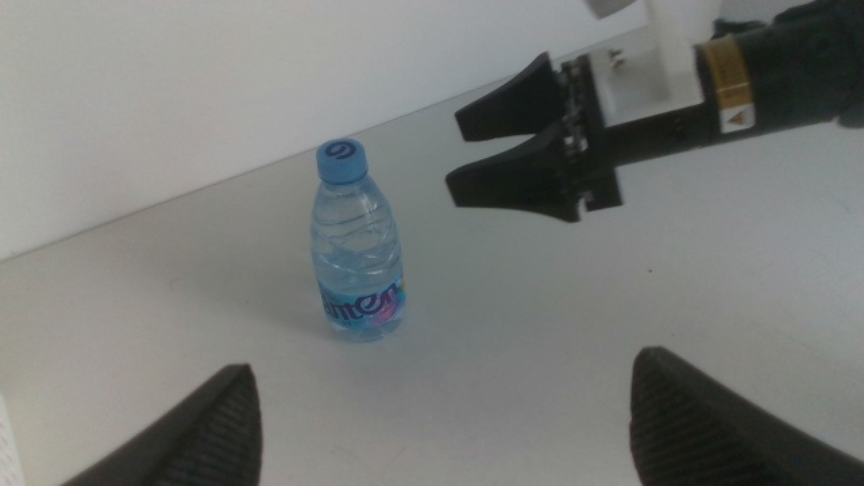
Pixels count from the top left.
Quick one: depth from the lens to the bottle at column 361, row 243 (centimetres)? 41.3 cm
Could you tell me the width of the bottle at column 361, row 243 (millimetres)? 61 mm
